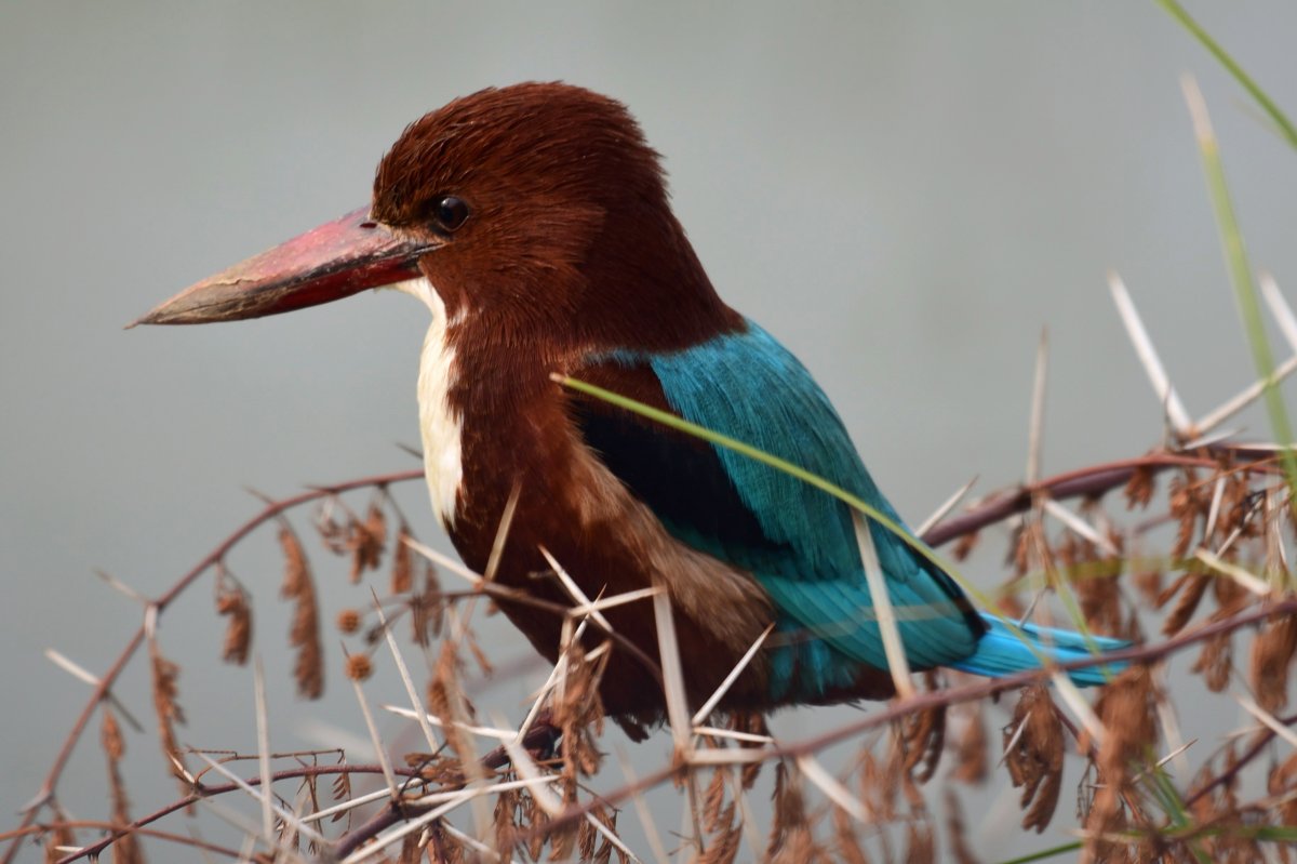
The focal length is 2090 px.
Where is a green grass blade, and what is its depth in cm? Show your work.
Position in the image: (800, 476)
Edges: (556, 375), (1096, 651)
Size in pixels = √((1096 − 556)² + (651 − 375)²) = 606 px
Physical size ≈ 10.9 cm
Depth = focal length × physical size ÷ size in pixels = 2090 × 10.9 ÷ 606 = 37.6 cm
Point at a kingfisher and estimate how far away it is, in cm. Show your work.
Position in the image: (597, 473)
Edges: (378, 169), (1095, 682)
Size in pixels = √((1095 − 378)² + (682 − 169)²) = 882 px
Physical size ≈ 19.7 cm
Depth = focal length × physical size ÷ size in pixels = 2090 × 19.7 ÷ 882 = 46.7 cm
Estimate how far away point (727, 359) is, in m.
0.476
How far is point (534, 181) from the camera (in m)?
0.467
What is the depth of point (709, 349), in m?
0.476
